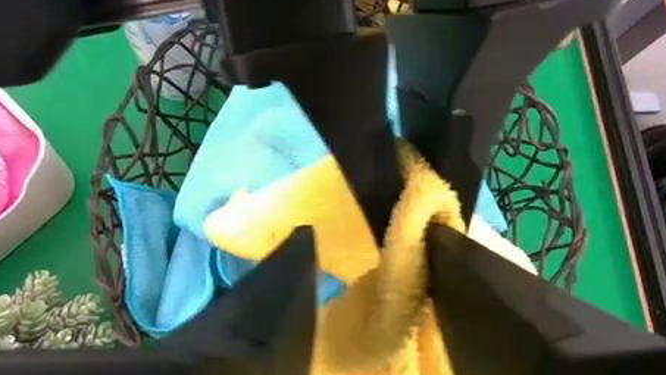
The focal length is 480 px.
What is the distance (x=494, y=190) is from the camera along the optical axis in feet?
1.240

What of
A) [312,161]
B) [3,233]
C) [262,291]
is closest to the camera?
[262,291]

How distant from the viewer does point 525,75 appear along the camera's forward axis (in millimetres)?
99

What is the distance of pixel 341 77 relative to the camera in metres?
0.089

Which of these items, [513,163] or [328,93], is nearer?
[328,93]

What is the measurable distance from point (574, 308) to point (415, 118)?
2.49 inches

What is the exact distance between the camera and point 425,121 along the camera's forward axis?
114mm

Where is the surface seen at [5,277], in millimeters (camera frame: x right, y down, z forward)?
(-247, 68, 355)

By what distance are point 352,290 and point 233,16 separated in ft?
0.212

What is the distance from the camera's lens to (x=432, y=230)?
103 millimetres

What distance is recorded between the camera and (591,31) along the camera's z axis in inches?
19.26

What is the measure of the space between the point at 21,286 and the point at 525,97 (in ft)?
1.301

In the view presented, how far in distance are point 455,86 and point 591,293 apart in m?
0.388

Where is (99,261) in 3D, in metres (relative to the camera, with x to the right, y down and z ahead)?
(-0.131, 0.041, 0.266)

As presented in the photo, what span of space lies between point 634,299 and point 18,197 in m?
0.497

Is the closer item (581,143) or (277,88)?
(277,88)

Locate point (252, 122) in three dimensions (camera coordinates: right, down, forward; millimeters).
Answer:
(-51, -41, 297)

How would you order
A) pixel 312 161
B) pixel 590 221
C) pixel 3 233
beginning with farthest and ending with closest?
1. pixel 590 221
2. pixel 3 233
3. pixel 312 161

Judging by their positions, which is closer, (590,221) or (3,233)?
(3,233)

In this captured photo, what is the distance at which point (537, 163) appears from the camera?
0.350 metres

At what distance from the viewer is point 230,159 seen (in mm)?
277

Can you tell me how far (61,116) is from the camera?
399mm

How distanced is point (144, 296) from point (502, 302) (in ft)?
0.826
